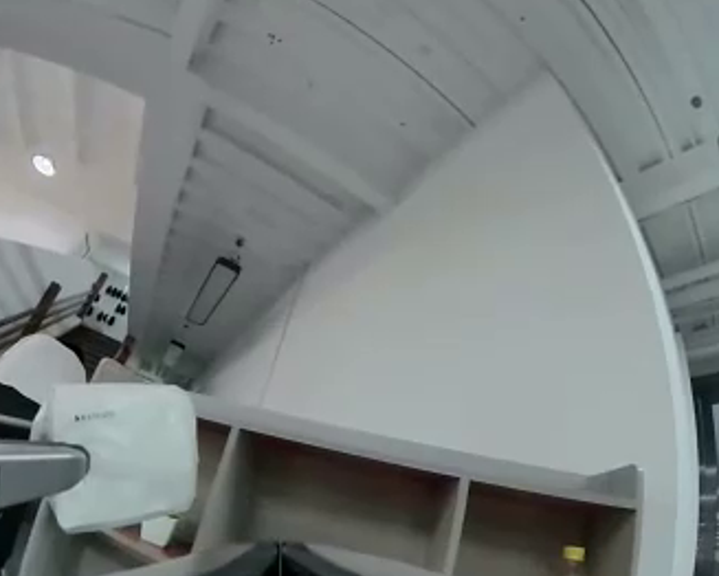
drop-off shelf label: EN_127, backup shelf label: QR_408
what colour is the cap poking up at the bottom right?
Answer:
the cap is yellow.
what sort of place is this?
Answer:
an indoor room with open shelves
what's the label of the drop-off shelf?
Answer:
the drop-off shelf label is EN_127.
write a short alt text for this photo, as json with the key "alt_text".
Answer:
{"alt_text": "a tilted wide-angle view of open shelving against a pale wall, under a ceiling with exposed beams"}
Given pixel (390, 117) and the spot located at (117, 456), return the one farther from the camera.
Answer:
pixel (390, 117)
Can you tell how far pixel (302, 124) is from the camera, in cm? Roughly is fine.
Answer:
172
